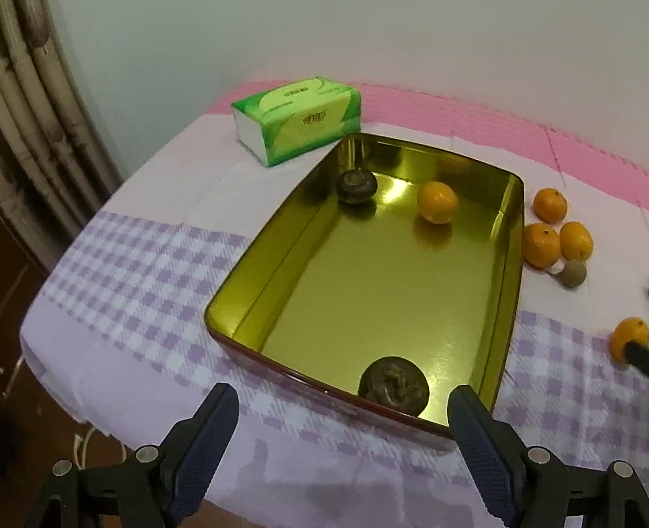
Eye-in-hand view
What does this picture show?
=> A table with a checked cloth holds a shiny gold tray with an orange fruit and two dark round items in it, with a green package and more fruit nearby and black gripper fingers at the bottom edge.
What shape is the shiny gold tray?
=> It is rectangular with raised sides.
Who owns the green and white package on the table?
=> Can't tell from the photo.
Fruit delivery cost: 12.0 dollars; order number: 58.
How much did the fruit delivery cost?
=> The fruit delivery cost 12.0 dollars.
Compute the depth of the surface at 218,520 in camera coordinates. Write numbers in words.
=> five hundred twenty-nine millimetres
